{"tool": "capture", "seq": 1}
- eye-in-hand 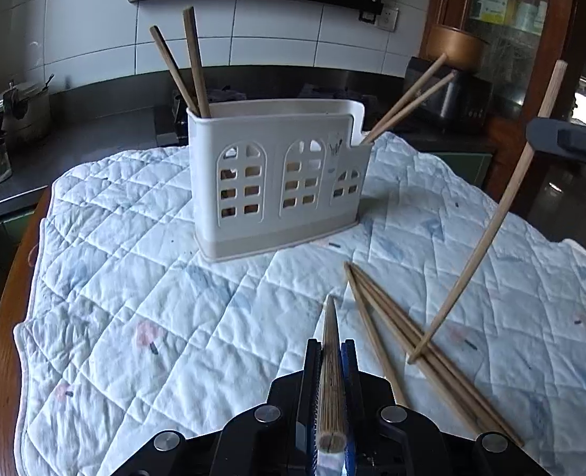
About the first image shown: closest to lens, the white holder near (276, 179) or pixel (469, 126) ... The white holder near (276, 179)
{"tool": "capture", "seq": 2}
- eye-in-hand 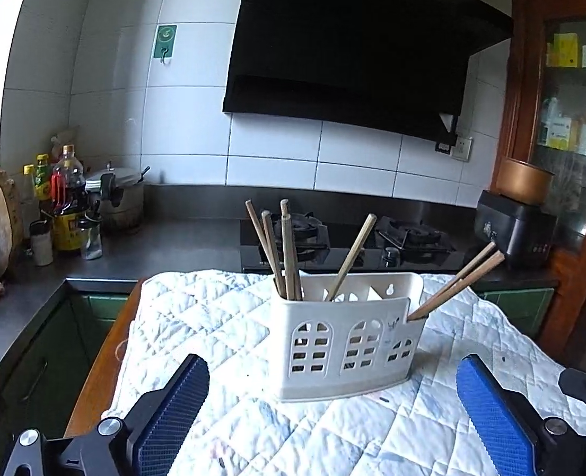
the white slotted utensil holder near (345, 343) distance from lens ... 34 cm
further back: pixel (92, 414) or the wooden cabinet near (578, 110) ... The wooden cabinet near (578, 110)
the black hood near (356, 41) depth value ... 97 cm
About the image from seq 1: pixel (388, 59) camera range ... 122 cm
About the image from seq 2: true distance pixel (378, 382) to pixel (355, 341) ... 9 cm
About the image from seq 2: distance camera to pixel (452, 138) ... 117 cm
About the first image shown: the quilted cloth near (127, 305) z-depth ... 27 cm
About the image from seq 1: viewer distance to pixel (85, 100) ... 83 cm
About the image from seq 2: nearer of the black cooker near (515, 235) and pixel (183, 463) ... Pixel (183, 463)
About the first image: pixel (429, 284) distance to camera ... 32 cm
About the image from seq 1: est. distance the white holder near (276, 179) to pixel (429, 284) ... 19 cm
